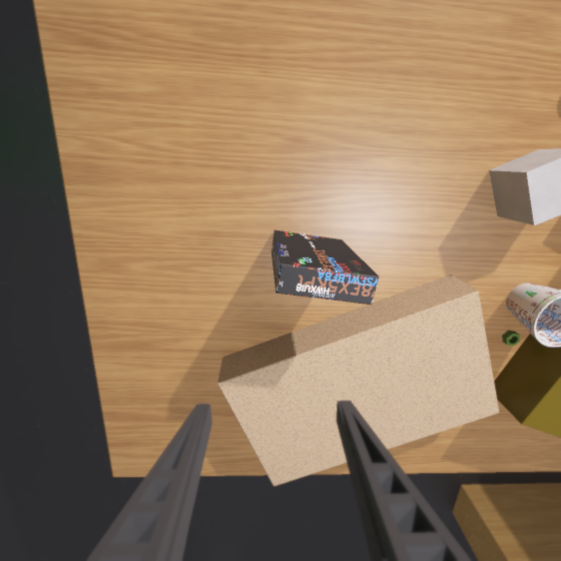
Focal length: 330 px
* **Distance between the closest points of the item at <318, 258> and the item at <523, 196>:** 12.8 cm
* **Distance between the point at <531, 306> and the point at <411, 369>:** 11.1 cm
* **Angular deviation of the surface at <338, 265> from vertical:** 0 degrees
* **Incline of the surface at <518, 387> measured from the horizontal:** 90 degrees
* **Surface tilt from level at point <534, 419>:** 1 degree
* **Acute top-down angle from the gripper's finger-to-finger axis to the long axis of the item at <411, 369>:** 20 degrees
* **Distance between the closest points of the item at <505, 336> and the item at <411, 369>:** 3.5 cm
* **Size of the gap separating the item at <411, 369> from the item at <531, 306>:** 3.6 cm
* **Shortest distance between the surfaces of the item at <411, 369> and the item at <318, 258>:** 5.1 cm
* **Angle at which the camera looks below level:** 70 degrees
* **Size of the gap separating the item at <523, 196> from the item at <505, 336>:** 11.5 cm
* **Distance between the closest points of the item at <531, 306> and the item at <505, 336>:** 1.5 cm
